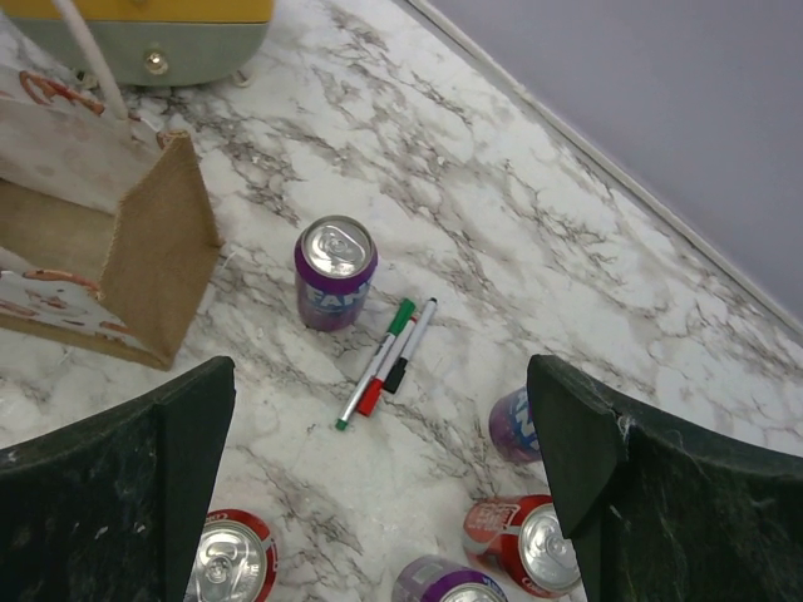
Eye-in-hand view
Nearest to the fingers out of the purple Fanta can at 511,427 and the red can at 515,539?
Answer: the red can
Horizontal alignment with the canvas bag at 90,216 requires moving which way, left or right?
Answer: I'd say left.
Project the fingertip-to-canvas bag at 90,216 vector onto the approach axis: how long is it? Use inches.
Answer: 10.9 in or so.
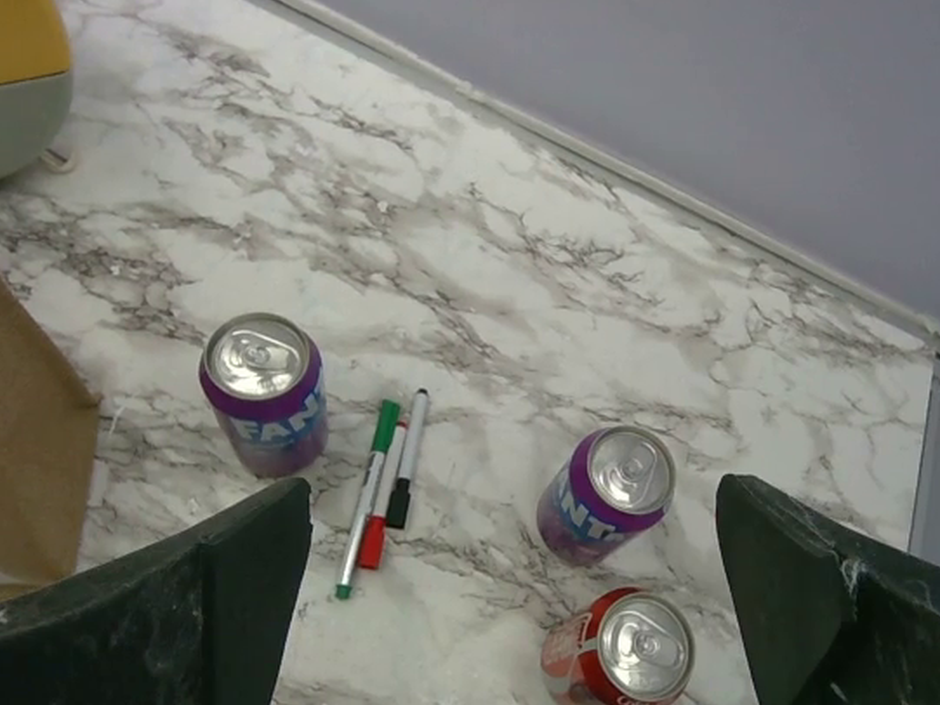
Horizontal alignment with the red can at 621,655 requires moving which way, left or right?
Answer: I'd say right.
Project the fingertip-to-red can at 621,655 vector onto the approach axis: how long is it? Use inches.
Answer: 1.6 in or so.
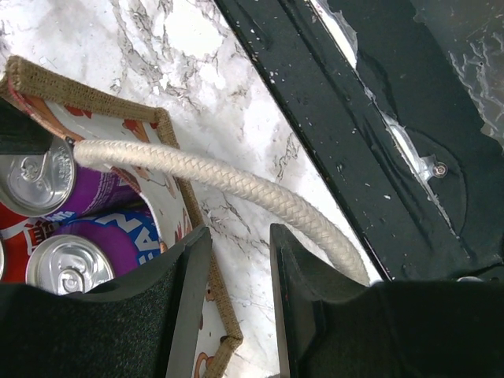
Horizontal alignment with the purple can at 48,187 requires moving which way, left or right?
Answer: I'd say left.
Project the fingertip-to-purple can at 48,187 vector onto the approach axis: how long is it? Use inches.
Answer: 1.1 in or so.
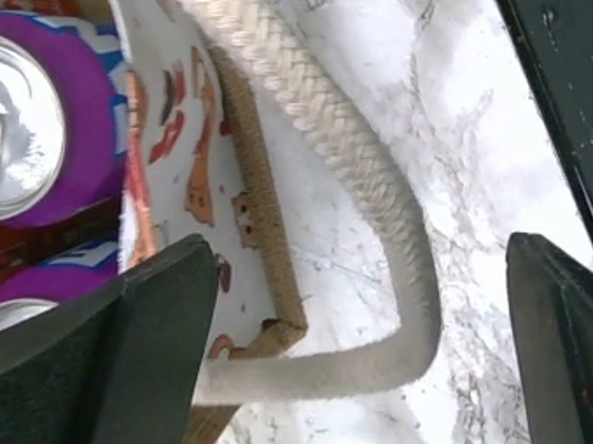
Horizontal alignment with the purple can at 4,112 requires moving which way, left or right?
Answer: I'd say left.
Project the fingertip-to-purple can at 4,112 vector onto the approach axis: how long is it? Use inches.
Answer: 2.0 in or so.
